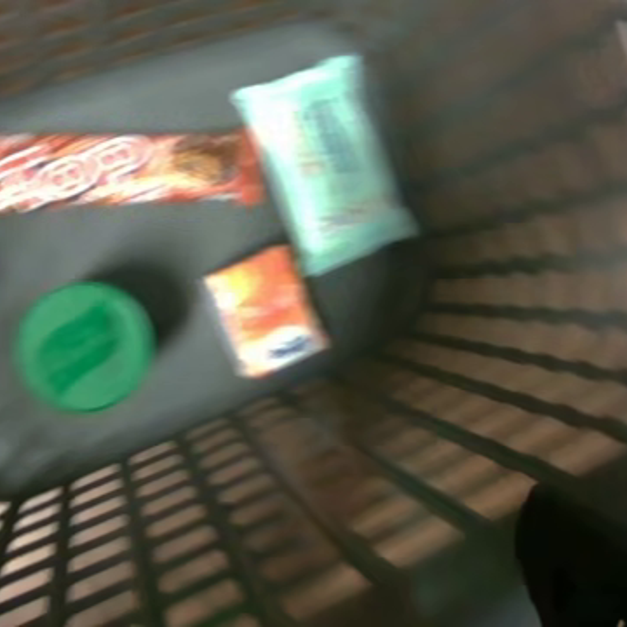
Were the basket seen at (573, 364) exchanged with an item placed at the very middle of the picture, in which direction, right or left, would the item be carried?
right
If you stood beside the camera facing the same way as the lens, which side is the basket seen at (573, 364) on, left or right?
right
